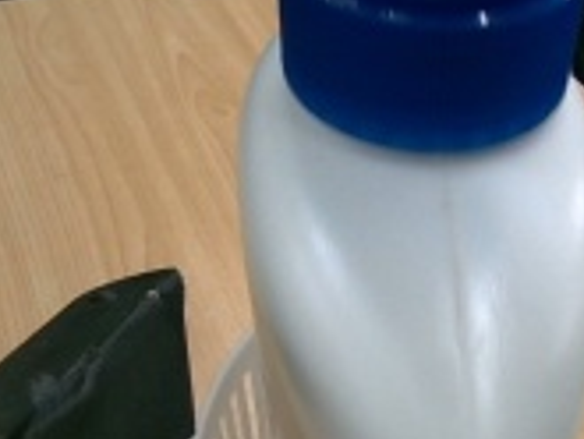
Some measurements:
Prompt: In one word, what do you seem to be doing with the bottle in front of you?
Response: Grasping

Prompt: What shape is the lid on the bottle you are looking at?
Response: The lid is round, like a short cylinder.

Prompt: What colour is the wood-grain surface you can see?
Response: The surface is light brown.

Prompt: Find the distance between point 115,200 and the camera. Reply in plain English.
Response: Estimated at 39.4 centimeters.

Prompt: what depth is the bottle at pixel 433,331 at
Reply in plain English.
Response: 8.2 centimeters or so.

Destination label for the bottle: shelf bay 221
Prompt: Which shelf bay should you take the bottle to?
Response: Shelf bay 221

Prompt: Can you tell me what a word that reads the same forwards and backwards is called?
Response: It is called a palindrome.

